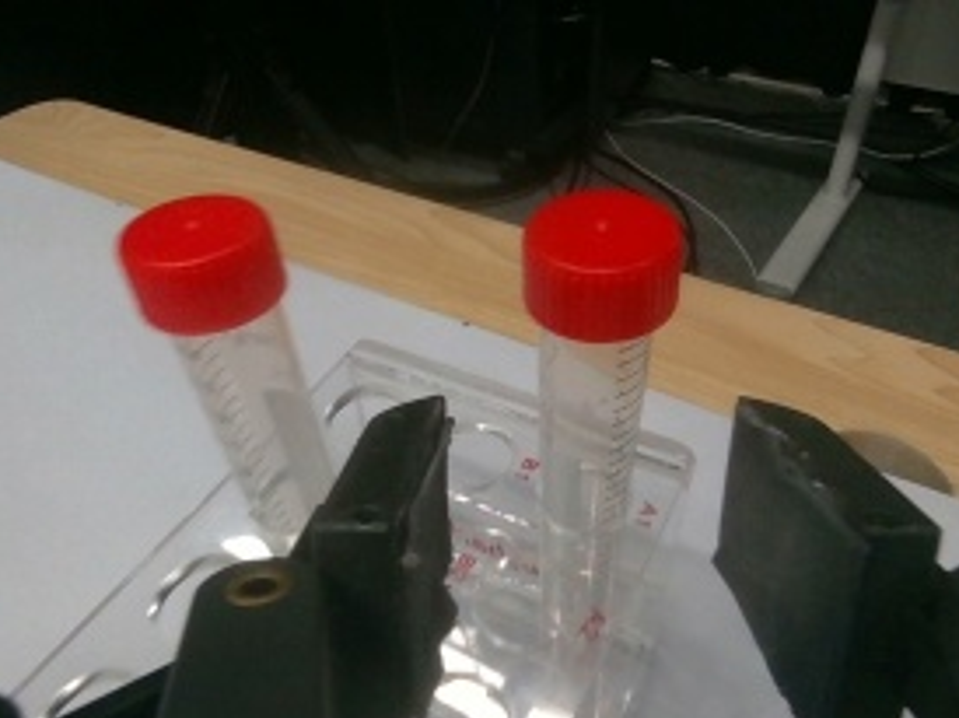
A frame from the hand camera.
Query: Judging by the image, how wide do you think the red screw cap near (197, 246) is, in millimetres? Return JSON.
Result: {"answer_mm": 19}
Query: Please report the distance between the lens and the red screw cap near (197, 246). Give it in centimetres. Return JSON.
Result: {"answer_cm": 9.9}
